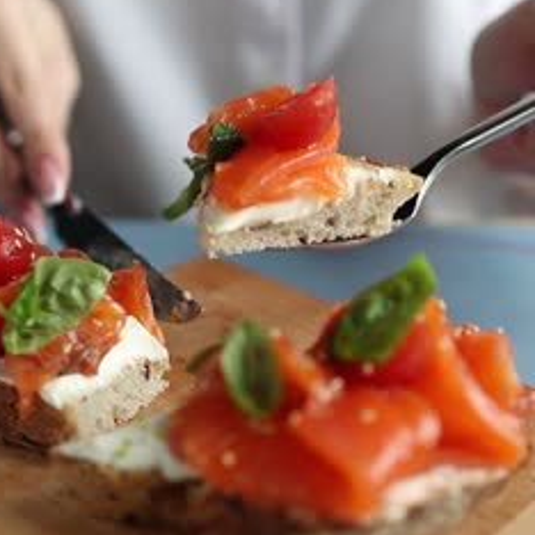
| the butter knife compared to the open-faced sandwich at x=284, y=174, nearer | The open-faced sandwich |
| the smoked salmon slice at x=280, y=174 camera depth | 54.1 centimeters |
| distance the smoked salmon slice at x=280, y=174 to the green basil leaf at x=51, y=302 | 7.8 centimeters |
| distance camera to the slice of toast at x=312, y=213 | 55.4 centimeters |
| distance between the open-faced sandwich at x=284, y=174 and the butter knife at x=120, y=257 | 11.8 centimeters |
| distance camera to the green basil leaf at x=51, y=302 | 53.7 centimeters |
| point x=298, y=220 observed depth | 55.2 centimeters |
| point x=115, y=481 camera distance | 50.3 centimeters |
